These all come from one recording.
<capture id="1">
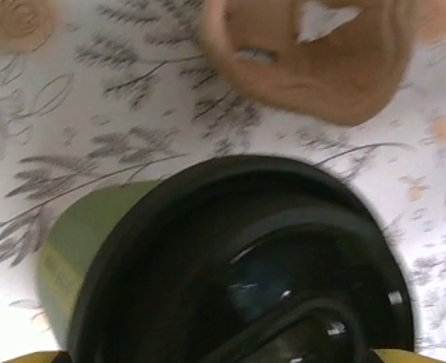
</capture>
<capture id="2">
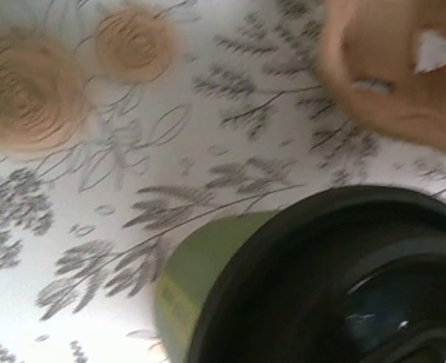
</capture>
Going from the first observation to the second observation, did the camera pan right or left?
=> Left
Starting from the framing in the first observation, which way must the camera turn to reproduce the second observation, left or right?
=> Left
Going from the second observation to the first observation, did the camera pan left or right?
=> Right
